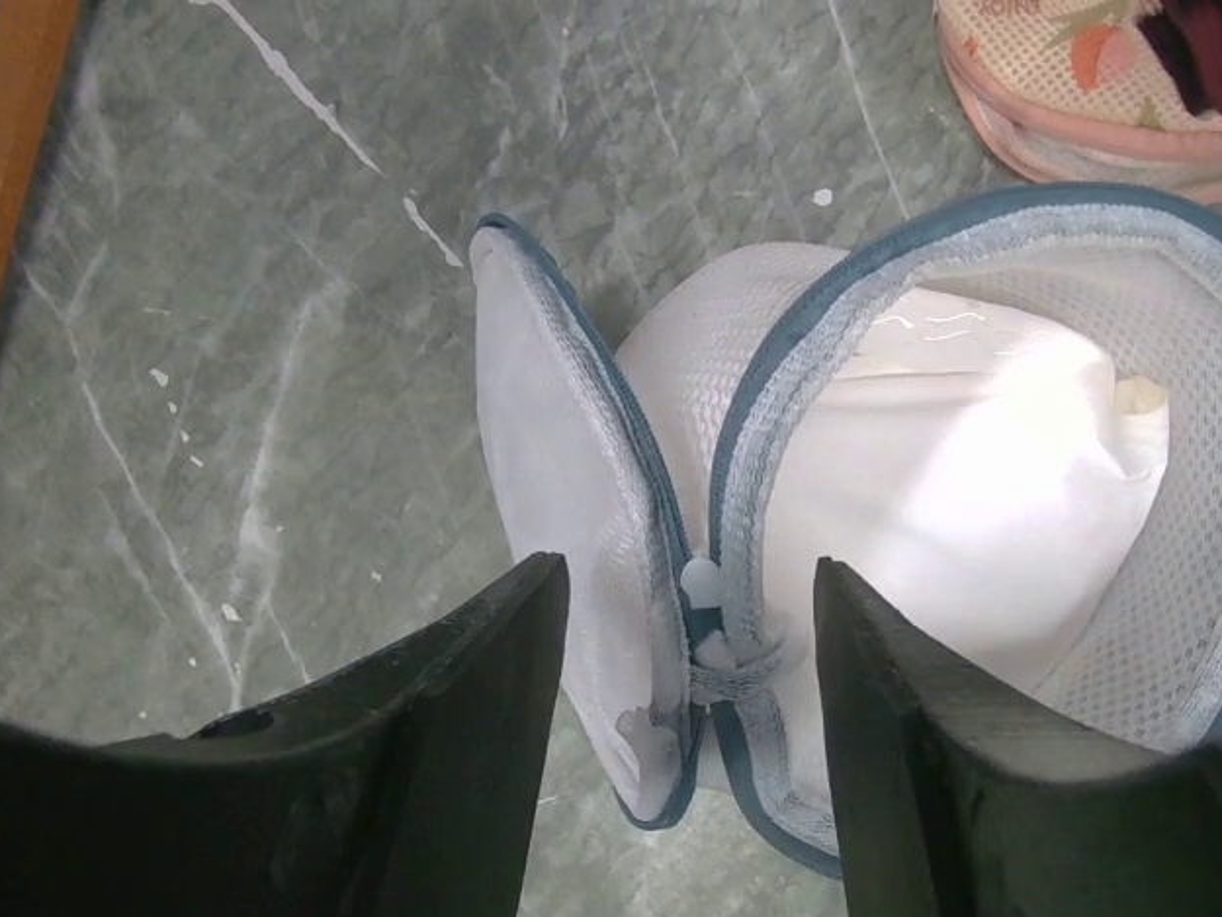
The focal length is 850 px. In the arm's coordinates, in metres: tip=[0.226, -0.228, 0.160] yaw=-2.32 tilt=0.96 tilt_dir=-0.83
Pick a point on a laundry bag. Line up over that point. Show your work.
Laundry bag: at (994, 405)
Spot straight below the gripper: (690, 573)
Gap right in the picture: about 0.099 m
Gap up in the picture: about 0.047 m
Picture right, in the arm's axes = (cos(yaw), sin(yaw)) = (cos(-2.32), sin(-2.32)) = (-0.681, -0.732)
Picture up, in the arm's axes = (-sin(yaw), cos(yaw)) = (0.732, -0.681)
Move = gap right * picture right + gap up * picture up = 0.099 * (-0.681, -0.732) + 0.047 * (0.732, -0.681) = (-0.033, -0.104) m
Target = tip + move = (0.226, -0.228) + (-0.033, -0.104) = (0.193, -0.332) m
Distance to move = sqrt((-0.033)^2 + (-0.104)^2) = 0.109 m
Lined up to begin with (within 0.02 m)? 0.109 >= 0.02, so no
